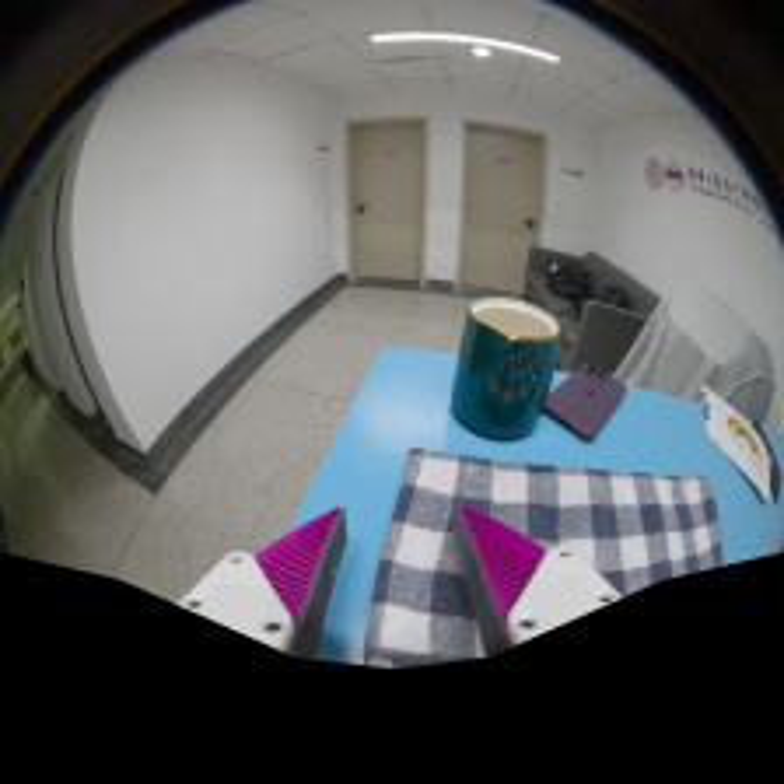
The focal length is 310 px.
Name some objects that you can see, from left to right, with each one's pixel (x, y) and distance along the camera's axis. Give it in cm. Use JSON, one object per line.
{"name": "beige door", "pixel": [386, 162], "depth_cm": 283.1}
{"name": "checkered cloth", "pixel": [453, 628], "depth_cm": 14.6}
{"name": "beige door", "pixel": [502, 169], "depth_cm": 258.3}
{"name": "dark green mug", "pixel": [505, 362], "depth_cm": 25.9}
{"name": "black bag", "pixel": [572, 281], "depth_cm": 221.3}
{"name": "purple smartphone", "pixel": [589, 397], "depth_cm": 34.8}
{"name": "gray sofa", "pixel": [603, 334], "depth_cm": 145.4}

